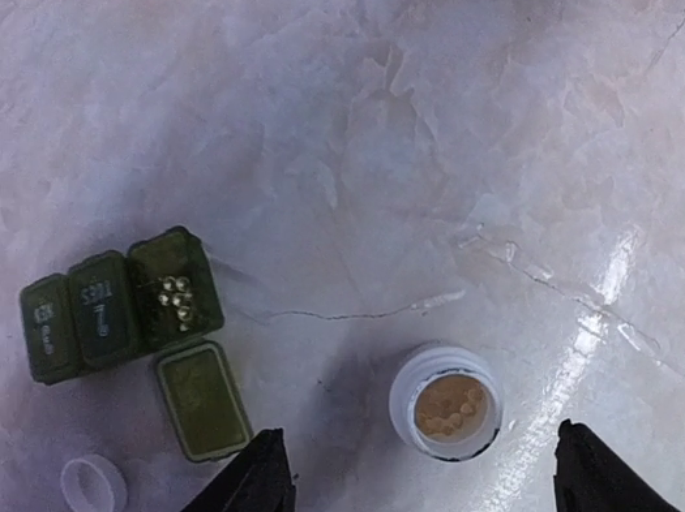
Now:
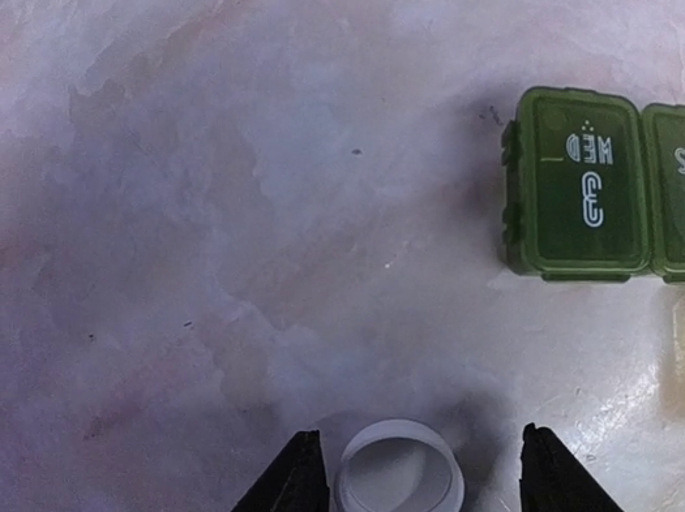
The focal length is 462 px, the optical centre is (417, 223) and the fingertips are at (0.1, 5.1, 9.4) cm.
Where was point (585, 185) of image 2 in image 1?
[43, 334]
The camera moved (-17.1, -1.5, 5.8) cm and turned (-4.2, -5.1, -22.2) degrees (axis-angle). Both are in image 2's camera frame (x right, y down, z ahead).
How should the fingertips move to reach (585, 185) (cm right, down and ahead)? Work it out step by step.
Match in image 1: (43, 334)
Lens distortion: too large to triangulate
Estimated depth ≈ 8.9 cm
Right of the camera ≈ 3.4 cm
Down from the camera ≈ -0.8 cm
Offset = (right, down, depth) - fingertips = (3.4, -0.8, 8.9) - (0.1, 5.1, 9.4) = (3.3, -5.9, -0.5) cm
Between the fingers? no
